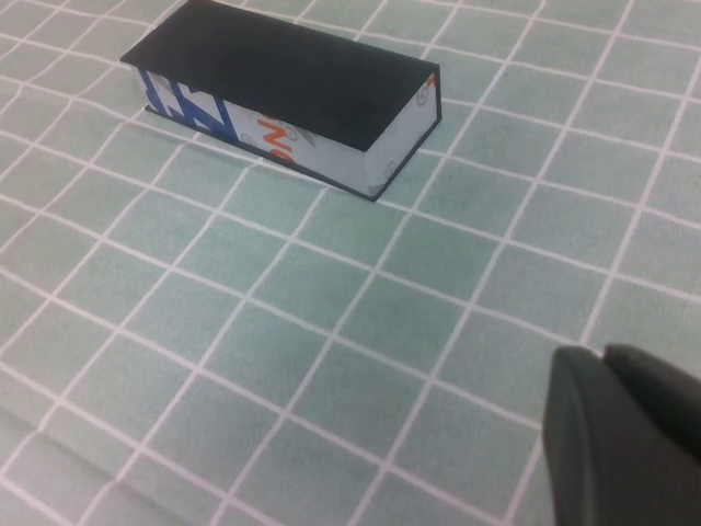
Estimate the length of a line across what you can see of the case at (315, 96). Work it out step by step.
True span ≈ 17.8 cm
Opposite edges: (151, 30), (424, 140)
Span in pixels = √((424 - 151)² + (140 - 30)²) = 294 px
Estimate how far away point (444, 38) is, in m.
0.42
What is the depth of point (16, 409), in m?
0.31
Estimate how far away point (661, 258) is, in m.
0.30
